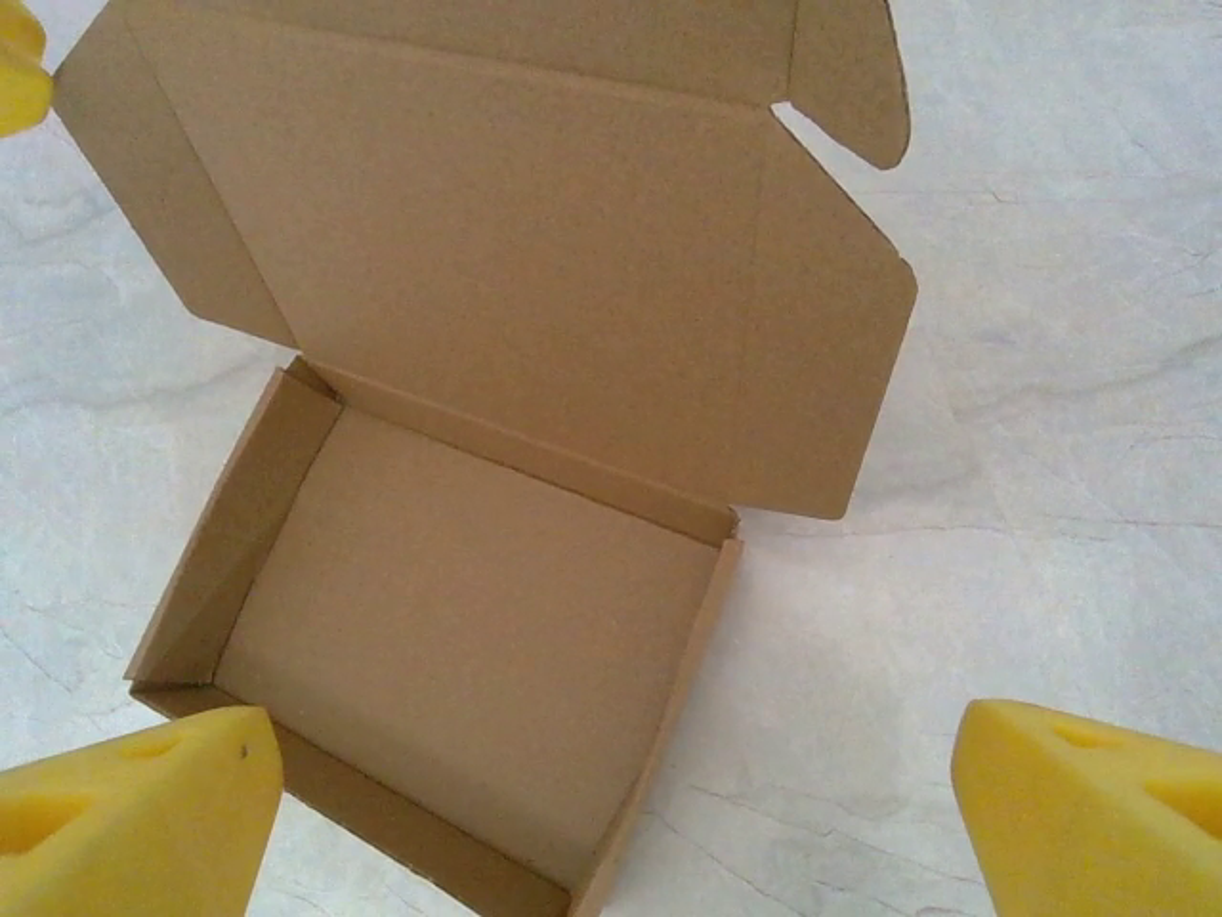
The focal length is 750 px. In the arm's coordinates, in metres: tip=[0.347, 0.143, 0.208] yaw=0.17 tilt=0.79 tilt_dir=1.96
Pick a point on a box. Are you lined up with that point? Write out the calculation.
Box: pixel (587, 314)
Spot straight below the gripper: (727, 716)
Error right in the picture: about -0.024 m
Error up in the picture: about 0.106 m
Picture right, in the arm's axes = (cos(yaw), sin(yaw)) = (cos(0.17), sin(0.17)) = (0.986, 0.169)
Picture up, in the arm's axes = (-sin(yaw), cos(yaw)) = (-0.169, 0.986)
Move = error right * picture right + error up * picture up = -0.024 * (0.986, 0.169) + 0.106 * (-0.169, 0.986) = (-0.042, 0.100) m
Target = tip + move = (0.347, 0.143) + (-0.042, 0.100) = (0.305, 0.243) m
Distance to move = sqrt((-0.042)^2 + 0.100^2) = 0.108 m
Lined up (within 0.02 m)? 0.108 >= 0.02, so no
